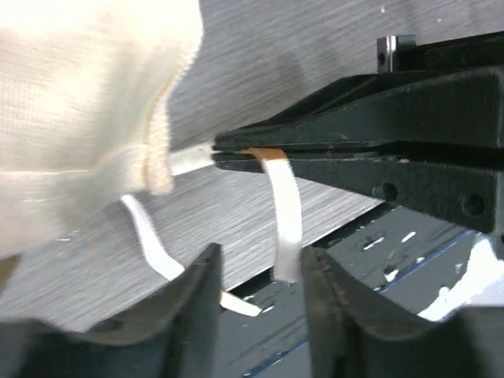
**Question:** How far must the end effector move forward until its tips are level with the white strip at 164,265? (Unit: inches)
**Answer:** 1.7 in.

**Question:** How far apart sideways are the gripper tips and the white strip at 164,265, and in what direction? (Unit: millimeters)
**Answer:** 66 mm to the left.

